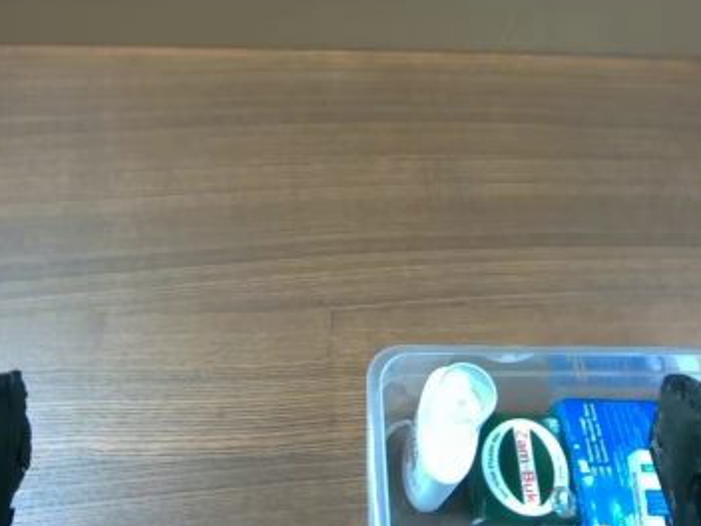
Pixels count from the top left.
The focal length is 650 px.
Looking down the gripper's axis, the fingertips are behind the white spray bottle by 176 mm.
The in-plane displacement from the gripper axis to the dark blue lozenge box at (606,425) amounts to 170 mm to the right and 255 mm down.
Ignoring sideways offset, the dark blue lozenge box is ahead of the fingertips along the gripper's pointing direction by 234 mm.
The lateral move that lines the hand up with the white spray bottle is 58 mm to the right.
